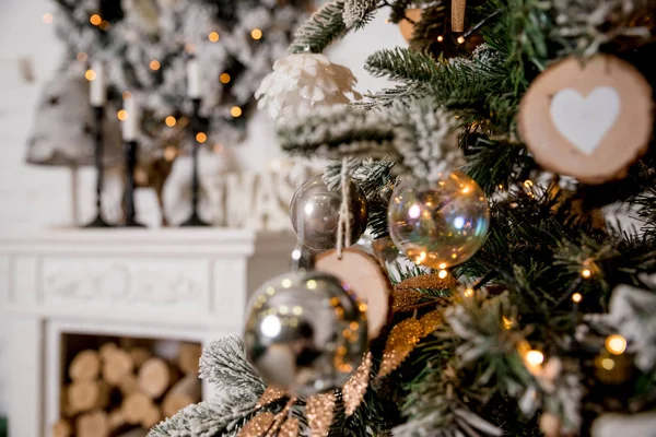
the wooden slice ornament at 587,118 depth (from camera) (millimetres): 536
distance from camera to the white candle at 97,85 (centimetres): 145.5
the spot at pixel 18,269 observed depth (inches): 57.3
